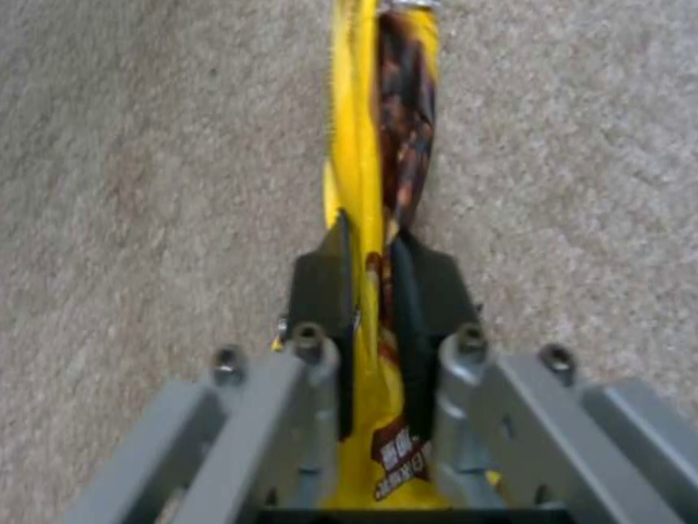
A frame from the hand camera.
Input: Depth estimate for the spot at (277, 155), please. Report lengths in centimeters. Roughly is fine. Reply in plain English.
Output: The spot at (277, 155) is at a depth of 14 cm.
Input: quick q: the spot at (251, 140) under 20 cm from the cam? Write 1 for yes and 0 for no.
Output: 1
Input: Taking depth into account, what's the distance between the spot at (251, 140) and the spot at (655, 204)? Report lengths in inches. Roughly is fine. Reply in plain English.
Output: Going straight from the spot at (251, 140) to the spot at (655, 204) covers 5 in.
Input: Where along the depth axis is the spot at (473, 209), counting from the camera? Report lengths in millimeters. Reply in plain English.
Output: Seen from the camera, the spot at (473, 209) lies at a depth of 130 mm.
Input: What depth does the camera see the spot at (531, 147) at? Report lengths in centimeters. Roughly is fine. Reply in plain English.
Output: Relative to the camera, the spot at (531, 147) sits at a depth of 13 cm.
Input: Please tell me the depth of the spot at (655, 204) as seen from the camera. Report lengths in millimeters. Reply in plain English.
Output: The z-distance from the camera to the spot at (655, 204) is 124 mm.
